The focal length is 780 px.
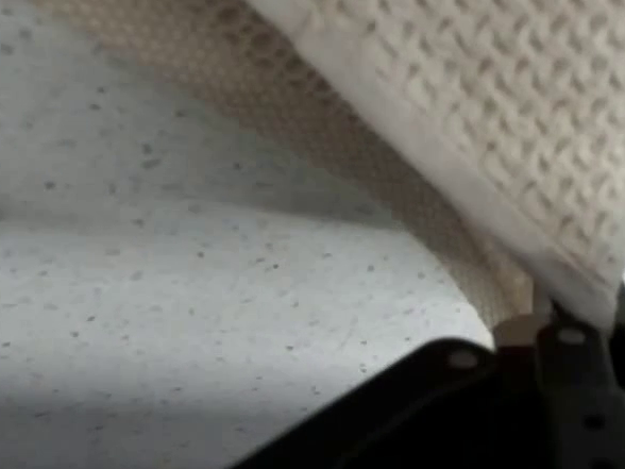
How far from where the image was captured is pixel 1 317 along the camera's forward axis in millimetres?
223

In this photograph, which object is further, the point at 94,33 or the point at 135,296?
the point at 135,296

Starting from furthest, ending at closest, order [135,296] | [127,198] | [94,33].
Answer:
[135,296]
[127,198]
[94,33]

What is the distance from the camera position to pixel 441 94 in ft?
0.398

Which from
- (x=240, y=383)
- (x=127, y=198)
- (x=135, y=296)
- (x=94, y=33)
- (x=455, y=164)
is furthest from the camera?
(x=240, y=383)

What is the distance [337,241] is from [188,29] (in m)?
0.079

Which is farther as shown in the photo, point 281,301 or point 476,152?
point 281,301

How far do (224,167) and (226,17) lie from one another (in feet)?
0.153

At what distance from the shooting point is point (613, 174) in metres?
0.129

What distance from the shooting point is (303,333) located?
0.797ft

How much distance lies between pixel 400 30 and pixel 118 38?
6.0 cm

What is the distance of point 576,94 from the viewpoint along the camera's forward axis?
12.3 cm

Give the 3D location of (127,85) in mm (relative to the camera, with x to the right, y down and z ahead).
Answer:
(-37, -31, 166)

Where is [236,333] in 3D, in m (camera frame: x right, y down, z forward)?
(-0.022, 0.030, 0.239)

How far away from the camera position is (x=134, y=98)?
16.9 cm

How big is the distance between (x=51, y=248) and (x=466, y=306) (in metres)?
0.119

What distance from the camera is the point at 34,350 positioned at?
0.236 m

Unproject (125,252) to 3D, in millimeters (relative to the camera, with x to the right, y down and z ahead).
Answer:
(-46, 4, 206)

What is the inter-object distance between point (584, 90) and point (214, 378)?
0.169 m

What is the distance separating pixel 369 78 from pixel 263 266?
4.12 inches

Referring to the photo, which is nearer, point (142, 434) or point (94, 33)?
point (94, 33)

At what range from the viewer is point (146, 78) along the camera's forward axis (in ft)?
0.541

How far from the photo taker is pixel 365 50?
11.8 cm
